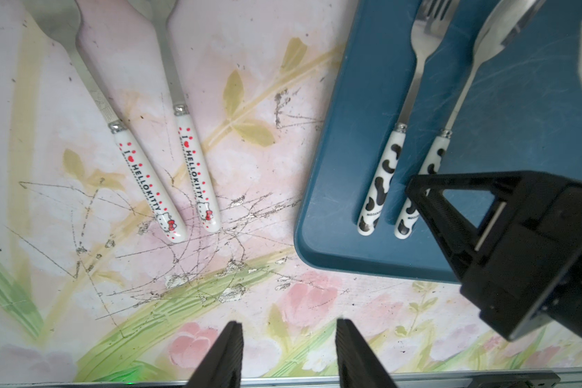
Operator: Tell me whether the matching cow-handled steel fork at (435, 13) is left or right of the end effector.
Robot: right
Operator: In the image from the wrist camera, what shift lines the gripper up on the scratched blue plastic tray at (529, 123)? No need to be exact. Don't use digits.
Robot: right: one hundred ninety-six millimetres; up: fifty-seven millimetres
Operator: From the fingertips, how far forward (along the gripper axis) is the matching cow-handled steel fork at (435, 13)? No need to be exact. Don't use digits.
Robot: one hundred fifteen millimetres
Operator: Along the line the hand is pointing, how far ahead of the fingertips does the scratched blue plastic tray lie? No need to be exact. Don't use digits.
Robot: one hundred thirty-five millimetres
